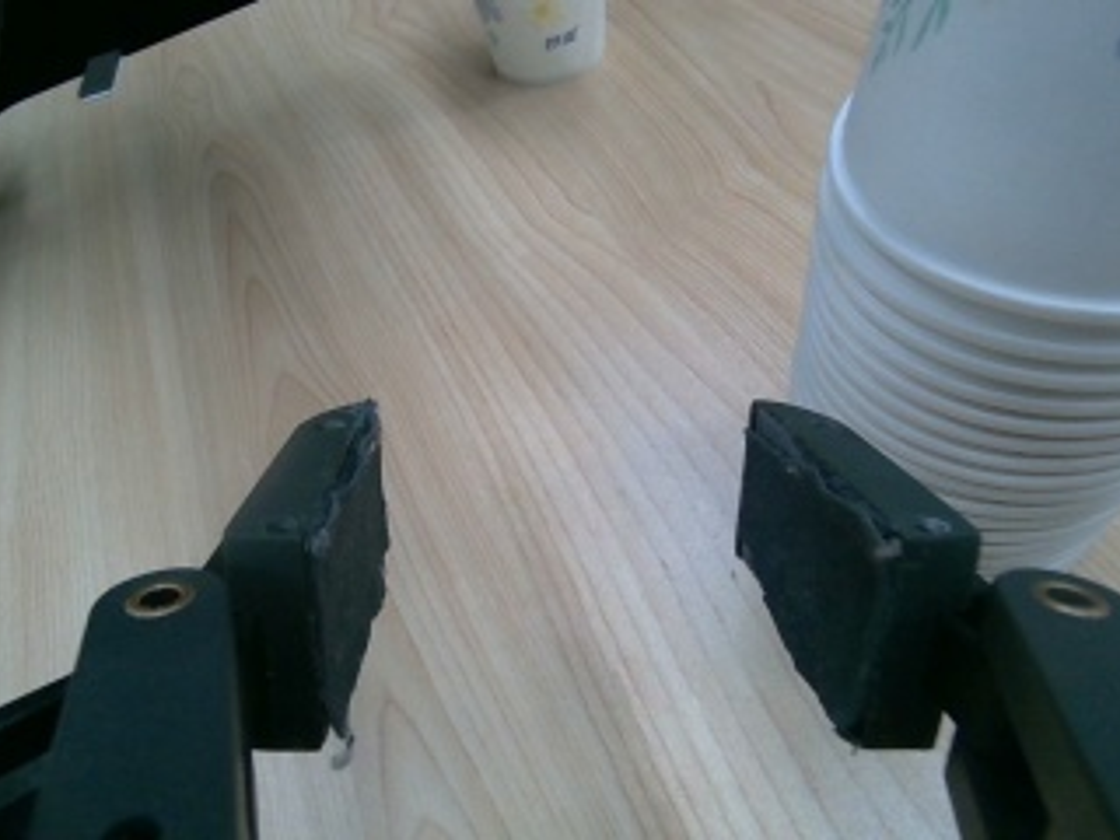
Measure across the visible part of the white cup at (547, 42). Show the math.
True size ≈ 5.0 cm
Edges: (491, 42), (603, 42)
Apparent size = 603 − 491 = 112 px
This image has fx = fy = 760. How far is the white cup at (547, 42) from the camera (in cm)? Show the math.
Distance = focal length × true size / apparent size = 760 × 5.0 / 112 = 33.9 cm
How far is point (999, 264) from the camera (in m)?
0.10
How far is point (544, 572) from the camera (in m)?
0.21
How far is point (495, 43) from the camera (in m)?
0.34
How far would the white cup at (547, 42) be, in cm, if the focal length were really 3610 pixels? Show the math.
Distance = focal length × true size / apparent size = 3610 × 5.0 / 112 = 161.2 cm
